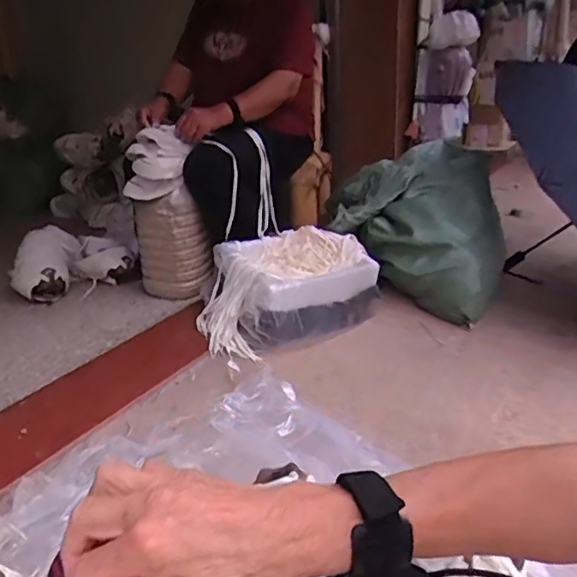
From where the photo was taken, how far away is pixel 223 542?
310 mm

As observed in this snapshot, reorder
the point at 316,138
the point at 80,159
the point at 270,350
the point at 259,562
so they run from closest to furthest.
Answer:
the point at 259,562 < the point at 270,350 < the point at 316,138 < the point at 80,159

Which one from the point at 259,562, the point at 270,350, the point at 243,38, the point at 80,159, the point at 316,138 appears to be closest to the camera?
the point at 259,562

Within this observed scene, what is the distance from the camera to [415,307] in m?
1.541

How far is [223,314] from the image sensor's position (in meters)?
1.344

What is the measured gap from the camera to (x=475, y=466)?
0.347m

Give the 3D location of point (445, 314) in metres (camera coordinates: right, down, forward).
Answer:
(0.415, 0.069, 1.534)

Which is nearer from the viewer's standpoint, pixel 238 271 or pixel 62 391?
pixel 62 391

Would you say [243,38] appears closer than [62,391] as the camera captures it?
No

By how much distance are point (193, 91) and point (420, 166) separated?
657 millimetres

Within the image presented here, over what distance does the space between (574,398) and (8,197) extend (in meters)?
2.133

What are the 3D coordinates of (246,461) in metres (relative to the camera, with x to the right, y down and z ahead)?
(-0.076, 0.310, 1.037)

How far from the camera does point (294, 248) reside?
1466mm

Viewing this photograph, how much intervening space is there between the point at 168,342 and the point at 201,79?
0.727 meters

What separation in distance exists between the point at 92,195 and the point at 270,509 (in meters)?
2.075

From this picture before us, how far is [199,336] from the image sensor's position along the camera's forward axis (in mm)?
1356

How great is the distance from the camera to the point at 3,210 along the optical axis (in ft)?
7.701

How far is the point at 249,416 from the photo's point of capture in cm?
110.0

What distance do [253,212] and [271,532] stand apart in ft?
4.021

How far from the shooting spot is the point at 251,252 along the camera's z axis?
1426 mm

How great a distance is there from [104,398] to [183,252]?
47.0cm

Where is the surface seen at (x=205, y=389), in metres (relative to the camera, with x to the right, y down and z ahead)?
(-0.173, 0.209, 1.205)
